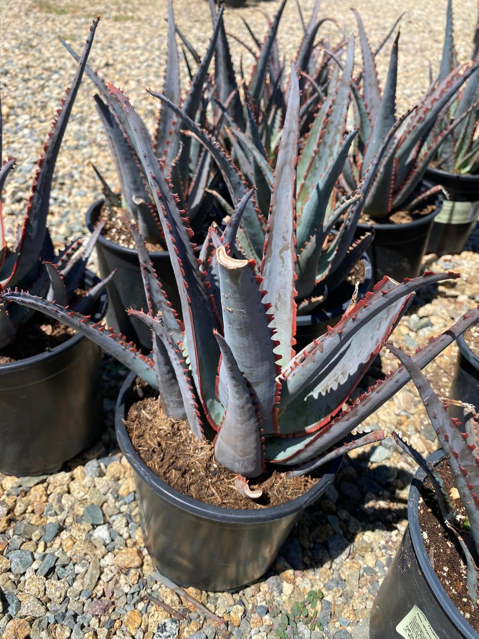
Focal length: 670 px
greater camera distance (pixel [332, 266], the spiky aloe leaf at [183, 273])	pixel [332, 266]
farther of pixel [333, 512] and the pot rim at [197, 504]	pixel [333, 512]
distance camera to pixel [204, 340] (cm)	49.7
